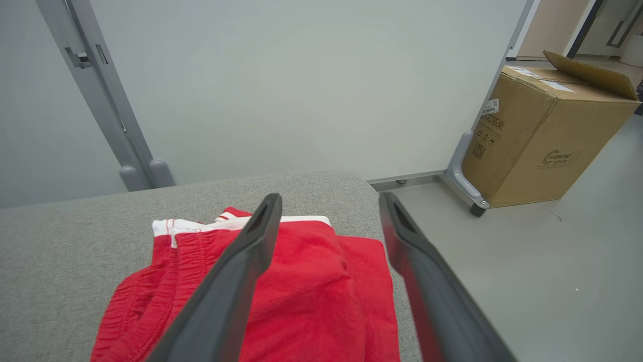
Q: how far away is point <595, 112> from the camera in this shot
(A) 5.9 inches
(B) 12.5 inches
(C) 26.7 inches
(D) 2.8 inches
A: C
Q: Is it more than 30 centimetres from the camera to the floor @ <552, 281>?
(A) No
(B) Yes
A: B
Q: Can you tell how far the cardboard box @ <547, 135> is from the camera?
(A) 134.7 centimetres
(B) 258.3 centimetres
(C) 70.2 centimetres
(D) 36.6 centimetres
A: C
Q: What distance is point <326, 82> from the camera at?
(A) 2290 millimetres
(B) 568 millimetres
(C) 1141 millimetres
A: B
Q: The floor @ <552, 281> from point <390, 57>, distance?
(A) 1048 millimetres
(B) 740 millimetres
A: B
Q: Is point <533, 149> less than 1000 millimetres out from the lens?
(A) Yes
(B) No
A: A
